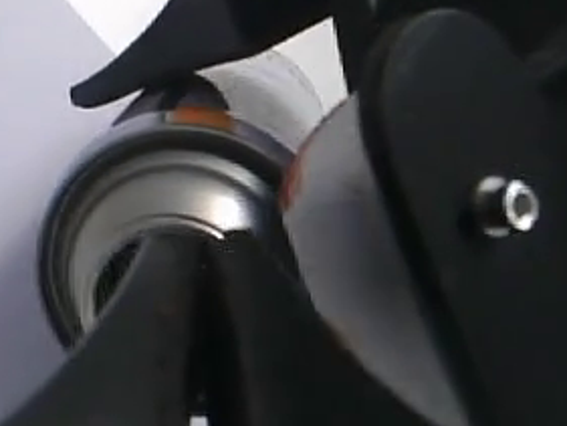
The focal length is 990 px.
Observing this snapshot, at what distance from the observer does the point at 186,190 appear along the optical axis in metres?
0.236

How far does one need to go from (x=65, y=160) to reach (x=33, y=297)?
0.155 ft

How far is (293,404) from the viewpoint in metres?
0.080

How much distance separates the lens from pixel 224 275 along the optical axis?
10.4 cm

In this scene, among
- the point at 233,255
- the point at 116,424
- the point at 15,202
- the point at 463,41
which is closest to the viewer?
the point at 116,424

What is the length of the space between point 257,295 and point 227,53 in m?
0.152

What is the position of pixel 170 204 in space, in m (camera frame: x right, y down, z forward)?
(-0.027, -0.002, 0.236)

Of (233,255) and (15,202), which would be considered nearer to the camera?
(233,255)

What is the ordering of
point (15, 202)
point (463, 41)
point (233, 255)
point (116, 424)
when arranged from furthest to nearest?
point (15, 202), point (463, 41), point (233, 255), point (116, 424)

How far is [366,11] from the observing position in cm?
23.1

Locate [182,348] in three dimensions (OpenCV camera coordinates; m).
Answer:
(-0.009, 0.012, 0.090)

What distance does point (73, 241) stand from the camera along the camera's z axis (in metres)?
0.243

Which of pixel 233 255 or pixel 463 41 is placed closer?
pixel 233 255

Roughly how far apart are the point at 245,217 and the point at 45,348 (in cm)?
10.1

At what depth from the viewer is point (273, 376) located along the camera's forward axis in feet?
0.280

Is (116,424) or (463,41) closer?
(116,424)

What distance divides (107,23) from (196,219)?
0.467 feet

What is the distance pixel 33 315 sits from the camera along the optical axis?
0.304m

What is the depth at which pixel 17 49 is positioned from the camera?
32.6 cm

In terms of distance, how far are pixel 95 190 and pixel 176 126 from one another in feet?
0.084

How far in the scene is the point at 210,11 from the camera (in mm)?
243

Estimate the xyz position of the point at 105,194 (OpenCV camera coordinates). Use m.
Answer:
(-0.043, -0.004, 0.240)

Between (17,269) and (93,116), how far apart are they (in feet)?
0.202
